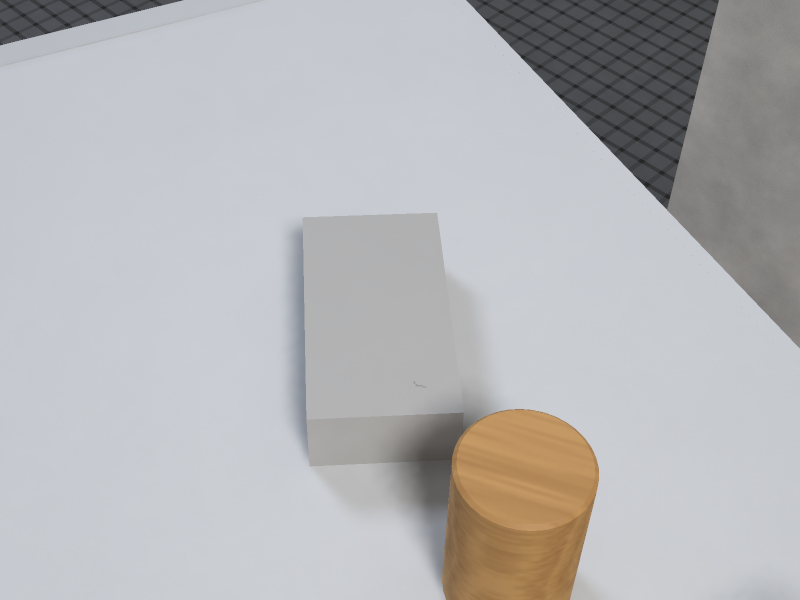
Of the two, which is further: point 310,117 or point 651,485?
point 310,117

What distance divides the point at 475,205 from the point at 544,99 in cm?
4.8

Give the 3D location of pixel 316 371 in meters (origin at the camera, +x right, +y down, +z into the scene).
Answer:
(-0.016, 0.014, 0.232)

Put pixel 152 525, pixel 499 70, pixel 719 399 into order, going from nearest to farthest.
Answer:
pixel 152 525
pixel 719 399
pixel 499 70

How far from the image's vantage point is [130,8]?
7.948ft

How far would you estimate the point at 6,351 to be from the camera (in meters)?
0.25

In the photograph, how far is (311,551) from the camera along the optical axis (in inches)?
8.73

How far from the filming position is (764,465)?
0.778 feet

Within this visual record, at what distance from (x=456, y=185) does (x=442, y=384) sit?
7.8 centimetres

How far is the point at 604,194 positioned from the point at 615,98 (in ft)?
6.61

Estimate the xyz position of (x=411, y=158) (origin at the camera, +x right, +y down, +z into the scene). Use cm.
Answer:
(0.3, -3.6, 30.1)

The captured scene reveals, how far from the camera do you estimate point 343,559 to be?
221 millimetres

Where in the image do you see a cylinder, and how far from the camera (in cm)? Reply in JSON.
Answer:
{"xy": [518, 508], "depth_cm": 18.5}

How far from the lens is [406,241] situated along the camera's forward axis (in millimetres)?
258

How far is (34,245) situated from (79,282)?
0.057 feet

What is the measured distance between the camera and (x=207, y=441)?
239 mm

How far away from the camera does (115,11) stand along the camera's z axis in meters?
2.41
